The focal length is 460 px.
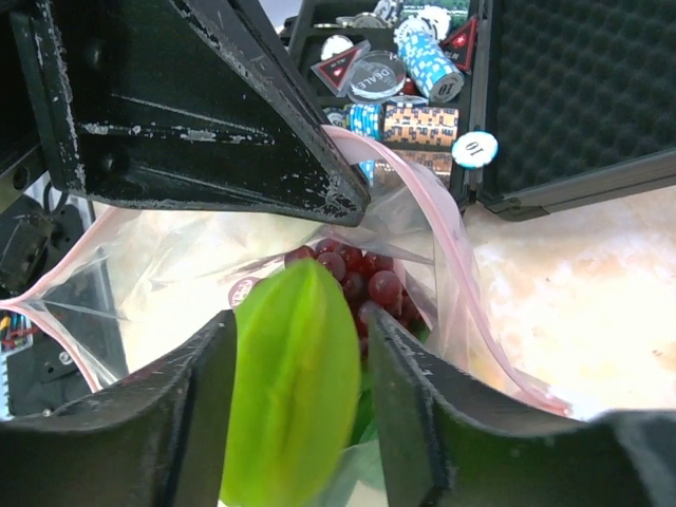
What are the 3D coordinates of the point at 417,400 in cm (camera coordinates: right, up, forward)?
(1.4, -2.7, 8.3)

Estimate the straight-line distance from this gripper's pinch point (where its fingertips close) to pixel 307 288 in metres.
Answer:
0.010

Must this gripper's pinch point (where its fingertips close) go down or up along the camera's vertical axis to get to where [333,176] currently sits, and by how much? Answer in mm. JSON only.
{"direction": "up", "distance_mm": 43}

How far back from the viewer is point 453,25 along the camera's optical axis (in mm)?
492

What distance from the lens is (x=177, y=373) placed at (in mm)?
89

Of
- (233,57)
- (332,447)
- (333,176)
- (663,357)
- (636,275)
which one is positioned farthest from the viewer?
(636,275)

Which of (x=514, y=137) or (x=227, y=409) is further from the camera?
(x=514, y=137)

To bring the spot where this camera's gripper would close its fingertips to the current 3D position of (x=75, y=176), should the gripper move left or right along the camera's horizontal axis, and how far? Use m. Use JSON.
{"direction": "left", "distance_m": 0.059}

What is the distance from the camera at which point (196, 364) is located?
0.312ft

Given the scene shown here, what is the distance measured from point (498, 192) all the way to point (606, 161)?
8.7cm

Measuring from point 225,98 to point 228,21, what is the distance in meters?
0.018

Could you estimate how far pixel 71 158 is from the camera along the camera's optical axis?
4.49 inches

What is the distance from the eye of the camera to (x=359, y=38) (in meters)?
0.506

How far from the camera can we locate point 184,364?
0.307 ft

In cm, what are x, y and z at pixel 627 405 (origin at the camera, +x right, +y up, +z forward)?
(23.4, -12.2, 37.6)

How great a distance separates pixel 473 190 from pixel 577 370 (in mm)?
177

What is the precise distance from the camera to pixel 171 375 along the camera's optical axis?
8.8 cm

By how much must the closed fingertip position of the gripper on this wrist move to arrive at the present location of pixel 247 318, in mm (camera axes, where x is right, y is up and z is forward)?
(-19, 0, 1)

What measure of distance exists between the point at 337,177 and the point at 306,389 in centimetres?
6.6

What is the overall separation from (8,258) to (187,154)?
33.2 centimetres

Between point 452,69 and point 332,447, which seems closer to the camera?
point 332,447

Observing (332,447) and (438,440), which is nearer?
(438,440)

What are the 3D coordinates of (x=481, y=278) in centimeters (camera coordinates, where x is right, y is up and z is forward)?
(13.3, -2.3, 43.4)

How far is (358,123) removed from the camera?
441mm

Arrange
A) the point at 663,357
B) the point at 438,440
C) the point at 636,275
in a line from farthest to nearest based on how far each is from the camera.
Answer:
the point at 636,275
the point at 663,357
the point at 438,440

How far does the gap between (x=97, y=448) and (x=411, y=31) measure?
0.504 meters

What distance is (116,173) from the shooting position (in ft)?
0.412
